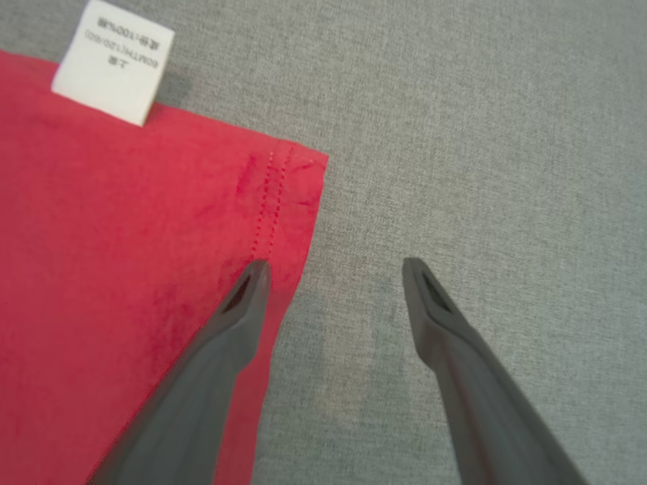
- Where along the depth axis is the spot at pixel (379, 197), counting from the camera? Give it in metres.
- About 0.135 m.
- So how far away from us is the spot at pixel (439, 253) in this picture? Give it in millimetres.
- That's 138 mm.
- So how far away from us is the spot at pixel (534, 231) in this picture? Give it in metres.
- Roughly 0.153 m from the viewpoint.
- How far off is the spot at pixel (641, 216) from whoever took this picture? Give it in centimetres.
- Around 17.3 cm.
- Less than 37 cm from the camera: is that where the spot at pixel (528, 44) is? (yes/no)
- Yes.
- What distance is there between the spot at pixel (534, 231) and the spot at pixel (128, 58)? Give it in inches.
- Looks like 6.8 in.
